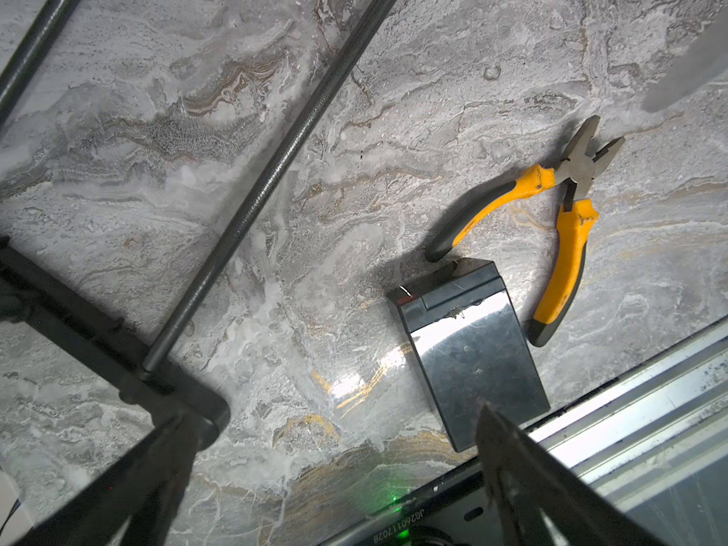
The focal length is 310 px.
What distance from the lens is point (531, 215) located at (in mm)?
251

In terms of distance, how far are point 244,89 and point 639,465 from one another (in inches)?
16.34

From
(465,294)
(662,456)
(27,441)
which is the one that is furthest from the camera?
(662,456)

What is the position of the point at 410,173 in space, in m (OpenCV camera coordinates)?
(0.035, -0.073, 0.238)

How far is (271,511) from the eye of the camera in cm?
24.8

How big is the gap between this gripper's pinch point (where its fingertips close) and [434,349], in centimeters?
11.8

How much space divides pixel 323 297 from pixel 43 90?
257 millimetres

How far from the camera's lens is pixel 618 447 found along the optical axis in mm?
270

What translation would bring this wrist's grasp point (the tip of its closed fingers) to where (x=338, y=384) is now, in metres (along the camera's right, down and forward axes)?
(-0.013, 0.036, 0.148)

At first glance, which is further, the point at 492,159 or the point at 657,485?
the point at 657,485

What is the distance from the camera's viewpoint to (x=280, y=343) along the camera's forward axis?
23.8 centimetres

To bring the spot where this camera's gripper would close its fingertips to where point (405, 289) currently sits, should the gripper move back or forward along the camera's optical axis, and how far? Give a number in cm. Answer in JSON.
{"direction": "forward", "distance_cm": 12.9}

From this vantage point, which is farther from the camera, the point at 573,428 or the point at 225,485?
the point at 573,428

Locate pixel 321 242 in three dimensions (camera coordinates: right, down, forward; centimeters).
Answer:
(-3.4, -2.3, 23.4)

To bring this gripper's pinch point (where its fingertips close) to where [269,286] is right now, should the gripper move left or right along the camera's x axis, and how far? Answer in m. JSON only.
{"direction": "left", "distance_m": 0.066}

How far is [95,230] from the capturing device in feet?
0.707

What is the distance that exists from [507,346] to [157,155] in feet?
0.915

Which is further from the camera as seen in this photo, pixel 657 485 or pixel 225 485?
pixel 657 485

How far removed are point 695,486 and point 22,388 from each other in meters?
0.538

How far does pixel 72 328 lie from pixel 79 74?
0.177m

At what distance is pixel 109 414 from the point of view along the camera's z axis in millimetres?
229

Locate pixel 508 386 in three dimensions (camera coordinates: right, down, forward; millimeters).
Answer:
(92, 69, 211)

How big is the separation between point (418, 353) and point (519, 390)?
7.0 cm

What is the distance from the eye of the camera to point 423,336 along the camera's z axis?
0.661ft

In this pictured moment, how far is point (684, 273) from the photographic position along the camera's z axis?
0.265m

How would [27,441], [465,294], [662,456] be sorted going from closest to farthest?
[465,294] < [27,441] < [662,456]

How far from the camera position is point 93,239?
0.216 meters
